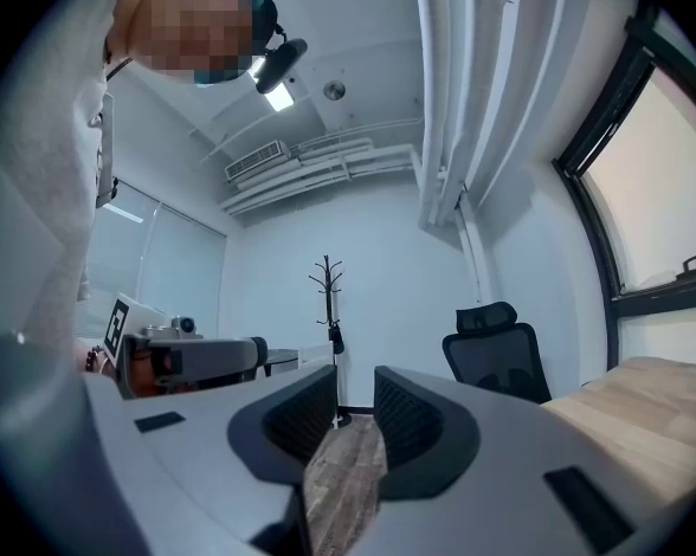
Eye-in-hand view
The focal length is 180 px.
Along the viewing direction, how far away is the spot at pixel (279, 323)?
Depth: 2065 millimeters.
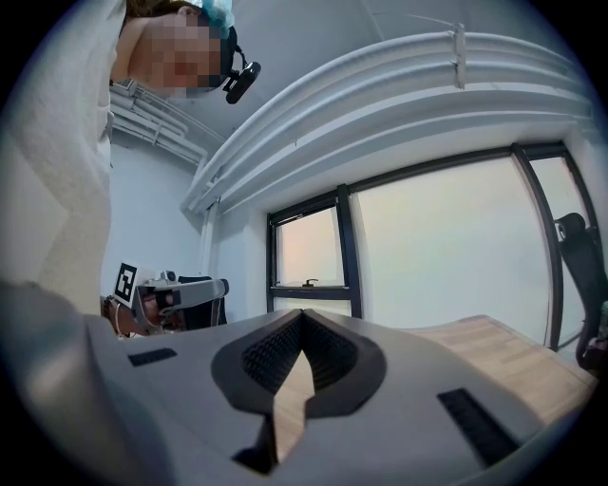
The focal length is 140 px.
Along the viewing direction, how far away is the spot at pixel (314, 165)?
Depth: 1090 millimeters.
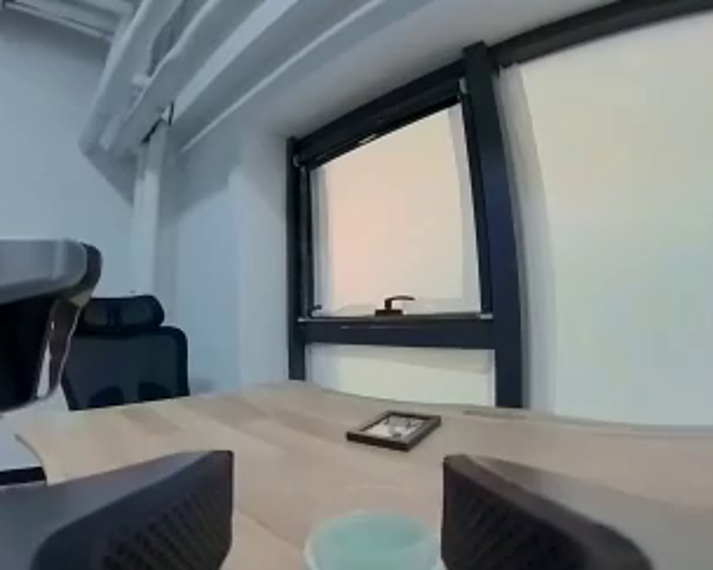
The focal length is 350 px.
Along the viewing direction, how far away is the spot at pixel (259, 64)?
Depth: 1318 millimeters.
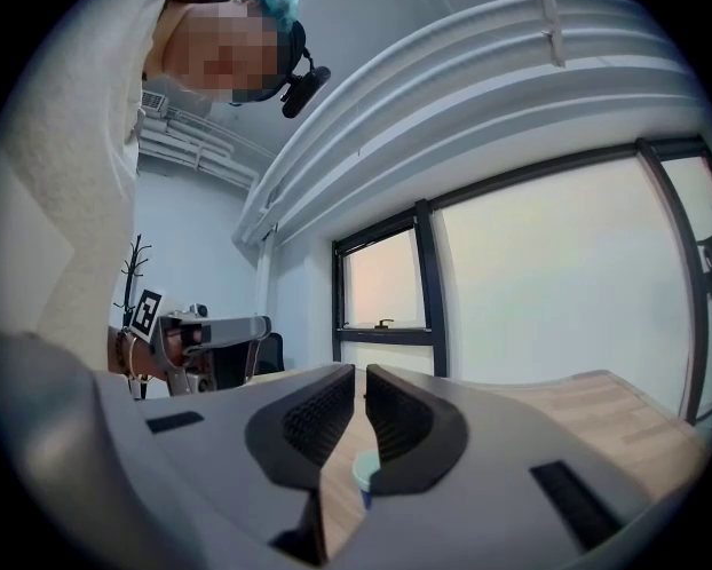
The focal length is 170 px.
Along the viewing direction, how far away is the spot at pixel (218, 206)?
Depth: 1768 millimeters.
